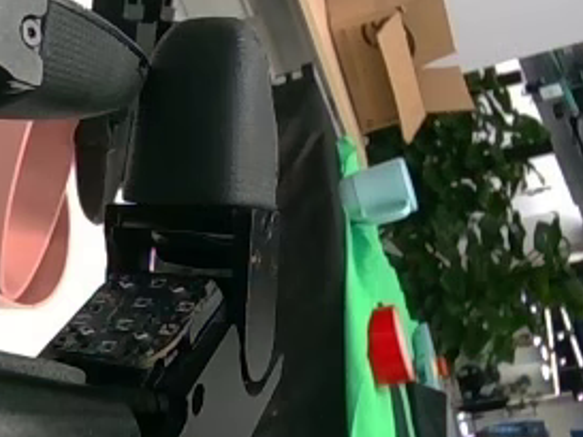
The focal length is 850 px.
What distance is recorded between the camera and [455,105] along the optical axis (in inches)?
94.27

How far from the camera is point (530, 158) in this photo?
13.670ft

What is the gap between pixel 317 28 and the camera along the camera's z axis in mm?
2065

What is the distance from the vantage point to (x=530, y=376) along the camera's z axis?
4.529 m

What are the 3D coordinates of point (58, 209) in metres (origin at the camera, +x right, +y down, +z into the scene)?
(-0.110, -0.004, 0.390)

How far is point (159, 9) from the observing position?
1.089 feet

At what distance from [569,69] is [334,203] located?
4.012m

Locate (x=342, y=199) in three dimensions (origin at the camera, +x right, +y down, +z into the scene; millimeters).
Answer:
(67, -26, 1184)

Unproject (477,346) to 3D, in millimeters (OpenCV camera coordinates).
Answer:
(770, 543, 3726)

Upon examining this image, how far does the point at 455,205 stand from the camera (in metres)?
3.925

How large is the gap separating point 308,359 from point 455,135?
310.4 cm

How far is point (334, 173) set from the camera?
1182 millimetres

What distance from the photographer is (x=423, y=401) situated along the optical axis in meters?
1.380

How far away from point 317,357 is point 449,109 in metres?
1.496

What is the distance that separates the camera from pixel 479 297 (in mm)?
3770
